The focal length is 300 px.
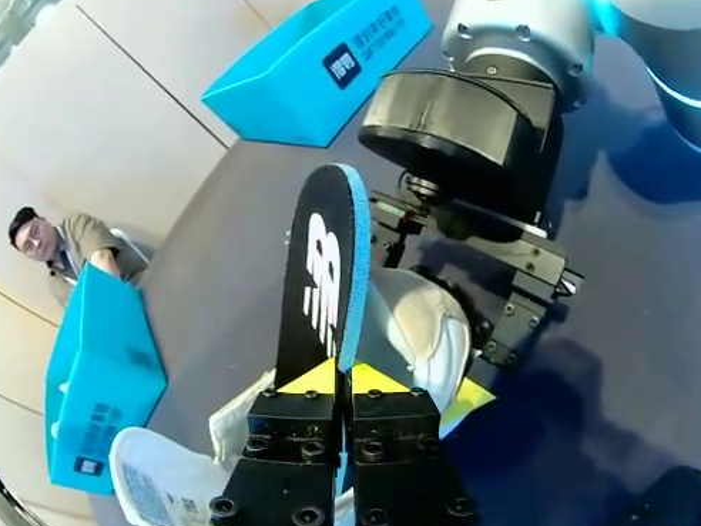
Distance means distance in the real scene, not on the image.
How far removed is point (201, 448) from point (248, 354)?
13.7 cm

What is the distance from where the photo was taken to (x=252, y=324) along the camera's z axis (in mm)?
318

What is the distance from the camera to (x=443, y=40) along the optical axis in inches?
5.35

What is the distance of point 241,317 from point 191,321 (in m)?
0.113

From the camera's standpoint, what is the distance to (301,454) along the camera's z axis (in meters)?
0.068

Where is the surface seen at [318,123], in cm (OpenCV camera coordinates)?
(-4.3, -18.9, 37.6)

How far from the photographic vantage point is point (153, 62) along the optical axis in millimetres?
1064

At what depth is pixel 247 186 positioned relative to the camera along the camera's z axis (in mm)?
472

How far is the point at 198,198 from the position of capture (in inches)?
22.21

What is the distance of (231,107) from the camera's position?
1.447 feet

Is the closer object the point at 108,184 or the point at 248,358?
the point at 248,358

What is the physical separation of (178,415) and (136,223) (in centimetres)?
145.8

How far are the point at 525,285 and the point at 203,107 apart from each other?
179.8 centimetres

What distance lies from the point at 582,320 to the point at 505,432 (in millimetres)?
93

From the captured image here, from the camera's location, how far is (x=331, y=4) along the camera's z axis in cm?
50.2

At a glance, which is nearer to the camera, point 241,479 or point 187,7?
point 241,479

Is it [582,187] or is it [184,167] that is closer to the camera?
[582,187]

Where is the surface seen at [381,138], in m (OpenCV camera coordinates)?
(0.011, -0.043, 0.097)

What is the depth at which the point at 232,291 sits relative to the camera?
1.185ft

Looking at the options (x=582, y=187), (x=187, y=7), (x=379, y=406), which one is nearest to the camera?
(x=379, y=406)

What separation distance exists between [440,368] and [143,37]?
1845mm

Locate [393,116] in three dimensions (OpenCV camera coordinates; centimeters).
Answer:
(1.5, -4.8, 9.0)

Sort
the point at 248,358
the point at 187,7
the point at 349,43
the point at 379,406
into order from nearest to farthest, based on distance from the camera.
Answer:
the point at 379,406 < the point at 248,358 < the point at 349,43 < the point at 187,7
